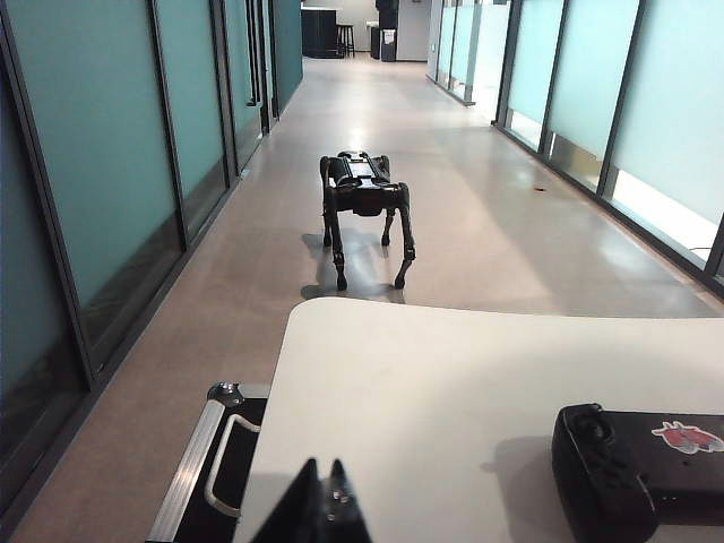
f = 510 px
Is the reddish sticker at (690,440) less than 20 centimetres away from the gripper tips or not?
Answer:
no
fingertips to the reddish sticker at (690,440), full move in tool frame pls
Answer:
right 24.7 centimetres, down 21.8 centimetres, forward 21.5 centimetres
